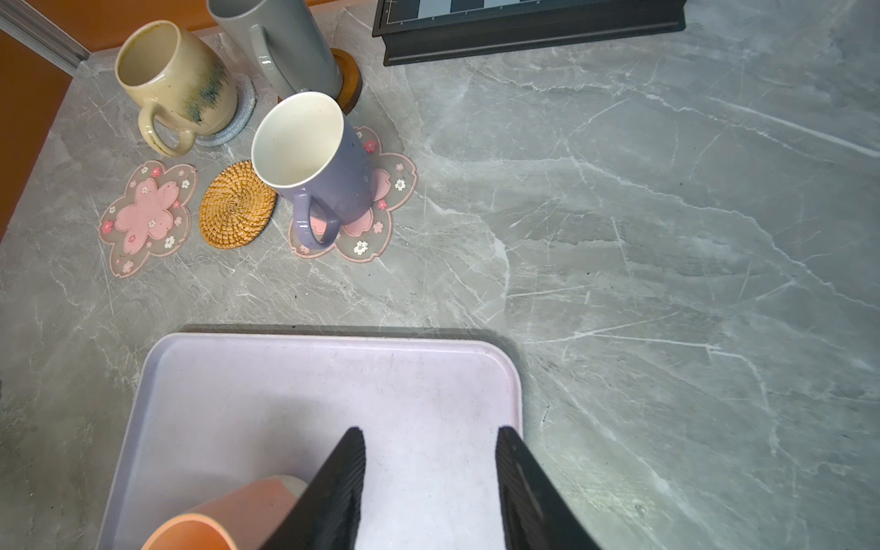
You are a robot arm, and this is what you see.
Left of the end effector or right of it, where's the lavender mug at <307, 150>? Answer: Left.
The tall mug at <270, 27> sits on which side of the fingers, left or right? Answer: Left.
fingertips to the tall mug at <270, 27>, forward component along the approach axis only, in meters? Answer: 0.275 m.
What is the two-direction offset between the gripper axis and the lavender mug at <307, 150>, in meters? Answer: 0.126 m left, 0.049 m up.
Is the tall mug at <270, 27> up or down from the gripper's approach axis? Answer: Up.
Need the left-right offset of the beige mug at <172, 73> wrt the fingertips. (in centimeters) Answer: 27.3 cm left.
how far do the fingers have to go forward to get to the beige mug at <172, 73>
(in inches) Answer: 12.1 in.
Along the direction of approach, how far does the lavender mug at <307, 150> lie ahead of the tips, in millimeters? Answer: 261 mm.
